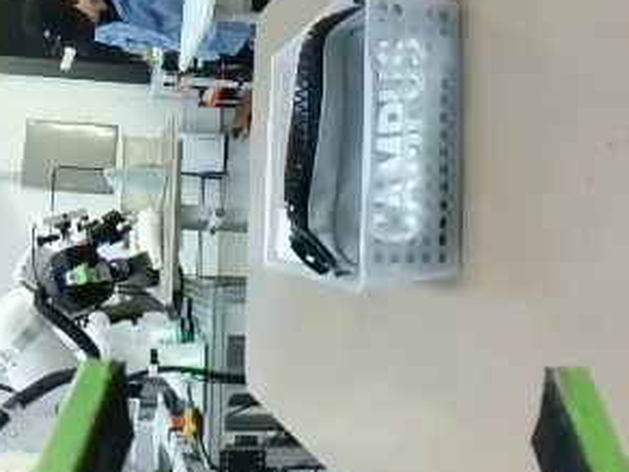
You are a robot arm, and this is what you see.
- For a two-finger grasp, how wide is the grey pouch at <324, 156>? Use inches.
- 2.0 in
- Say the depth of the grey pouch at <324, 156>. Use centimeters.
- 54.7 cm
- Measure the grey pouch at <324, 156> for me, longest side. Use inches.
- 7.0 in
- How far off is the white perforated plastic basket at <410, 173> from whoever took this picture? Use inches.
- 20.4 in
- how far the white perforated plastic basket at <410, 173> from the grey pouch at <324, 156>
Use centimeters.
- 6.5 cm
